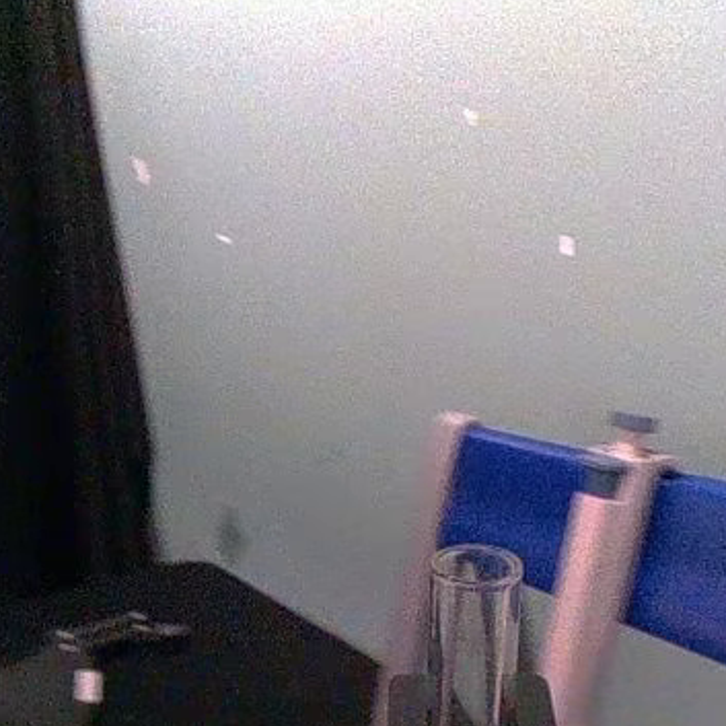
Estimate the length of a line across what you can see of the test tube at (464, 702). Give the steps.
True size: about 1.4 cm
Endpoints: (432, 701), (510, 705)
Size in pixels = sqrt((510 - 432)^2 + (705 - 701)^2) = 78 px
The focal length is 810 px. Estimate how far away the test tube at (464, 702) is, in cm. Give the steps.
Depth = focal length * true size / size in pixels = 810 * 1.4 / 78 = 14.5 cm
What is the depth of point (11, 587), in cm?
100.8
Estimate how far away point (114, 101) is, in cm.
92.6
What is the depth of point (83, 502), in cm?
101.3
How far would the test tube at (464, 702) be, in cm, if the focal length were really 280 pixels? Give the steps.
Depth = focal length * true size / size in pixels = 280 * 1.4 / 78 = 5.0 cm
